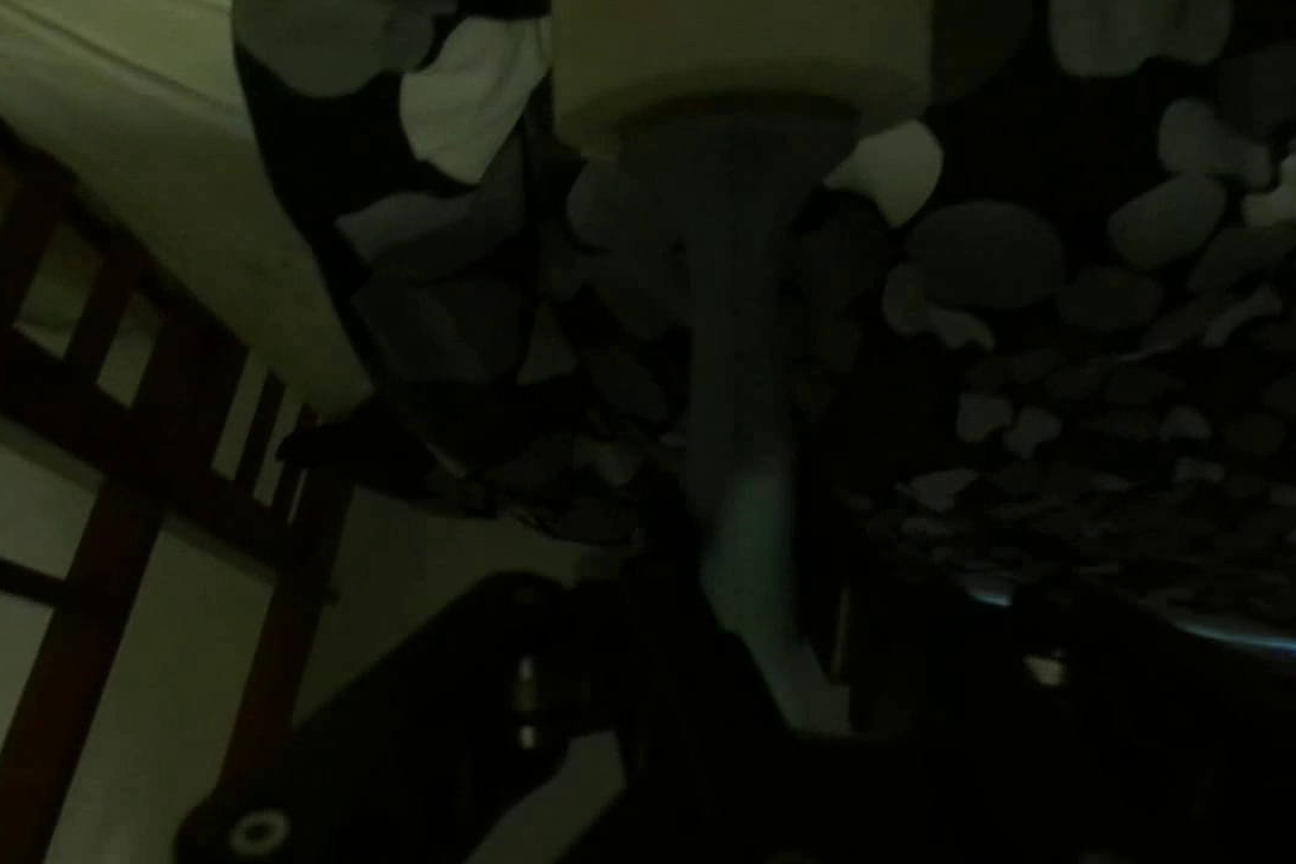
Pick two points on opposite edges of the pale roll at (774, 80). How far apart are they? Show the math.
True span ≈ 6.0 cm
Edge pixels: (553, 80), (934, 80)
Span in pixels = 934 − 553 = 381 px
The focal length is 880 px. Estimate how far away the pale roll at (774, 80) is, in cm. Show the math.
Distance = focal length × true span / span in pixels = 880 × 6.0 / 381 = 13.9 cm
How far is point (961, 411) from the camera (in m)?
0.662
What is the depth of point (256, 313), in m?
0.740
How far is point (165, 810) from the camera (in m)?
0.998
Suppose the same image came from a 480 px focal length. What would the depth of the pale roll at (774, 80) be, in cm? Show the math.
Distance = focal length × true span / span in pixels = 480 × 6.0 / 381 = 7.6 cm
